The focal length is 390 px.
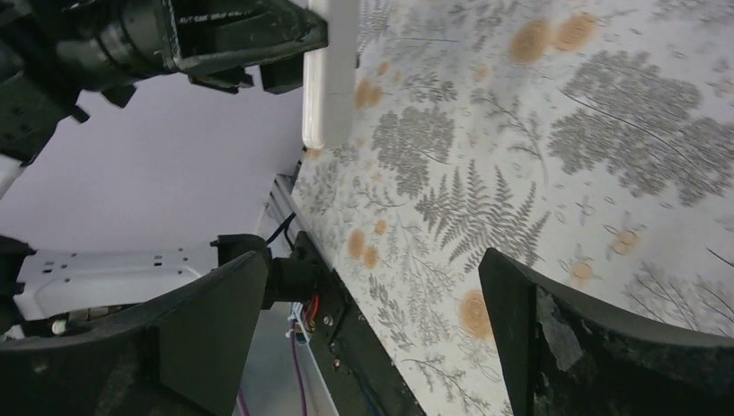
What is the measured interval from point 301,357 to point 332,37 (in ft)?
1.63

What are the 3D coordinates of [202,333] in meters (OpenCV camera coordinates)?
(-0.041, 0.031, 0.097)

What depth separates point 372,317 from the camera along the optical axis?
45.5cm

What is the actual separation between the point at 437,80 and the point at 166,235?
2.055 ft

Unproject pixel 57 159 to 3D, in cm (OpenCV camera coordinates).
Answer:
(-50.6, -7.9, 63.8)

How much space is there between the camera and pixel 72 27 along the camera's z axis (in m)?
0.26

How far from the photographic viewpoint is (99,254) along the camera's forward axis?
1.455ft

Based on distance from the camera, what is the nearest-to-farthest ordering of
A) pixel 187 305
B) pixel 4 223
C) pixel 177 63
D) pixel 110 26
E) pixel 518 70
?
1. pixel 187 305
2. pixel 177 63
3. pixel 110 26
4. pixel 518 70
5. pixel 4 223

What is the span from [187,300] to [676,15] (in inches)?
12.38

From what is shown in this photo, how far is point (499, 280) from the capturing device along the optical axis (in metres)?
0.13

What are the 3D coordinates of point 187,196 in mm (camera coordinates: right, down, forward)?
(-349, -23, 760)

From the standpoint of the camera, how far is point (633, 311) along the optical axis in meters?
0.23

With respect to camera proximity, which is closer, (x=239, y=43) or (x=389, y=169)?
(x=239, y=43)

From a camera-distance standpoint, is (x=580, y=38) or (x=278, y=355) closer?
(x=580, y=38)

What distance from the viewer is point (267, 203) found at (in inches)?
32.97

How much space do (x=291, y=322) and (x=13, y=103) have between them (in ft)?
1.50

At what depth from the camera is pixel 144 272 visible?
439 millimetres

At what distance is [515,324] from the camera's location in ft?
0.37

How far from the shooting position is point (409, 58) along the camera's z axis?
0.48m

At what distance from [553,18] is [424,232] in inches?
8.78

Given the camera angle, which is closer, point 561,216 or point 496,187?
point 561,216

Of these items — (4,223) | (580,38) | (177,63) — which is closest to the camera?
(177,63)

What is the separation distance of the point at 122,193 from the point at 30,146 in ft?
1.50
